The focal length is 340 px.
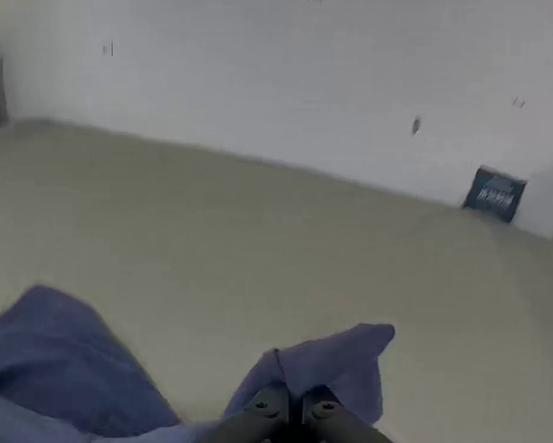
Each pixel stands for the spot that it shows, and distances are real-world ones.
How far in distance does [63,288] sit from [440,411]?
1.967 ft

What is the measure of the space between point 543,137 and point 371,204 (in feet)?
1.918

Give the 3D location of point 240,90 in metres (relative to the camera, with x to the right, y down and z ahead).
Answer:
(-0.108, -0.382, 0.944)

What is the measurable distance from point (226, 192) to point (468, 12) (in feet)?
2.649

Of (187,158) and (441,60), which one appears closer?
(441,60)

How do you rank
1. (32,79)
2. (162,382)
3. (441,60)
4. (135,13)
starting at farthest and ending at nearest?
(32,79)
(135,13)
(441,60)
(162,382)

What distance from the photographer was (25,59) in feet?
3.362

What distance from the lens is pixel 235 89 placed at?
3.109 ft

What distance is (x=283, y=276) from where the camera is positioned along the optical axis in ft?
1.960

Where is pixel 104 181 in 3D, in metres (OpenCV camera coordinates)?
(-0.443, -0.106, 0.801)

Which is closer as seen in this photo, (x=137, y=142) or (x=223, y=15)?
(x=223, y=15)

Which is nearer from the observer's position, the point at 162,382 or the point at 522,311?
the point at 162,382

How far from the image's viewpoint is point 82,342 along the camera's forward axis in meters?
0.386

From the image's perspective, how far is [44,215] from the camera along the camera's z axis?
635 mm

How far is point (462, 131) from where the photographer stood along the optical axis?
853mm

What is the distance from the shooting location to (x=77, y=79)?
1027 millimetres

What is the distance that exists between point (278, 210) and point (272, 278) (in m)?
0.248

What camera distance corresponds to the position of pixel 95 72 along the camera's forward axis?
100.6cm

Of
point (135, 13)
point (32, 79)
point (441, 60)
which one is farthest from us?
point (32, 79)

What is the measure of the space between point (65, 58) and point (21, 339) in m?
1.071

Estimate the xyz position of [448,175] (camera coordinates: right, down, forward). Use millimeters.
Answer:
(512, -141, 921)

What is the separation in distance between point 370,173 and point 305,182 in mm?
200

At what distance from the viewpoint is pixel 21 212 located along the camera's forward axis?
63.1cm
